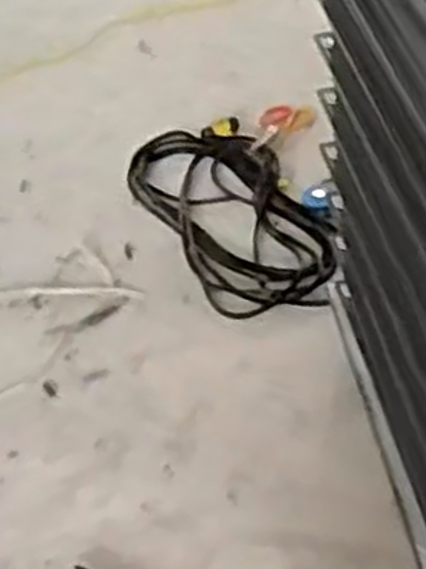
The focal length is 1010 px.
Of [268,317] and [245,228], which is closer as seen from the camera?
[268,317]

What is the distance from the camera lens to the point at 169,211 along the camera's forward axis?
1780 millimetres

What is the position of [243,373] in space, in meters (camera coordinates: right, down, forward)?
(0.045, 0.126, 1.466)

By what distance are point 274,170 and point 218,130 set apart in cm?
17.5

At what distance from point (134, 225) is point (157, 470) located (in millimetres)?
541

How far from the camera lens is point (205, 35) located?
2286mm

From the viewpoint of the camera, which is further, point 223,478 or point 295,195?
point 295,195

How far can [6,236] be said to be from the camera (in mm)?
1795

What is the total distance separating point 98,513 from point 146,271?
19.02 inches

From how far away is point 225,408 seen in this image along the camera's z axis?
1420 mm

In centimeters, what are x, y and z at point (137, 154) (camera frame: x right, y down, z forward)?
(-14.5, -25.0, 195.2)

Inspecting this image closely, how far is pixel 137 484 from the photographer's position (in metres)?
1.35

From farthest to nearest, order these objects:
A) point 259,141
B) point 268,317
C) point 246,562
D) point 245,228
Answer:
point 259,141
point 245,228
point 268,317
point 246,562

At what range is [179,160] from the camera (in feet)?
6.24

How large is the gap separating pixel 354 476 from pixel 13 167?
3.264 ft

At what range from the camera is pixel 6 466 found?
140.1cm

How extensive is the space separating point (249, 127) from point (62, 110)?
41.1 centimetres

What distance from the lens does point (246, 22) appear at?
2330mm

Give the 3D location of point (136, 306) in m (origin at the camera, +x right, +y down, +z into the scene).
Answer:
(-0.120, 0.032, 1.625)

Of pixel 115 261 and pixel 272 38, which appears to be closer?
pixel 115 261

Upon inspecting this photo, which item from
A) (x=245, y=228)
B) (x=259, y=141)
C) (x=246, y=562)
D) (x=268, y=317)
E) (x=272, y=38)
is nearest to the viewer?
(x=246, y=562)

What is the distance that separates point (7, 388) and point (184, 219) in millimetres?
419

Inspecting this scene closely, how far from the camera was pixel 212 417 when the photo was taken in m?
1.41
